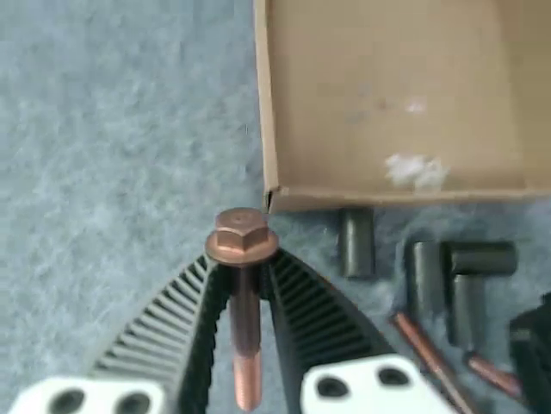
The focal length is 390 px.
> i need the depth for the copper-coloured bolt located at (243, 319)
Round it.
5 in
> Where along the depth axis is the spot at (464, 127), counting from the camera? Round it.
9 in
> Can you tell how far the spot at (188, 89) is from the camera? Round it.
9 in
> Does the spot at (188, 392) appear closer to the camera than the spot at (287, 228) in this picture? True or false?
True
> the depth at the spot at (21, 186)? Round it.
9 in
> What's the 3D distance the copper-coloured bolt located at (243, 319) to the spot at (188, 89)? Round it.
6 in
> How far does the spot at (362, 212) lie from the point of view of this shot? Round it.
8 in
